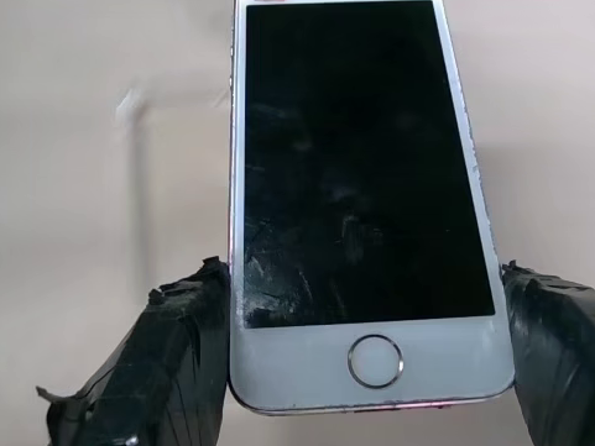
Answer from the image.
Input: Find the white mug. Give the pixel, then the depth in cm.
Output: This photo doesn't show any white mug.
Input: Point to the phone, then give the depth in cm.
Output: (356, 171), 10.8 cm
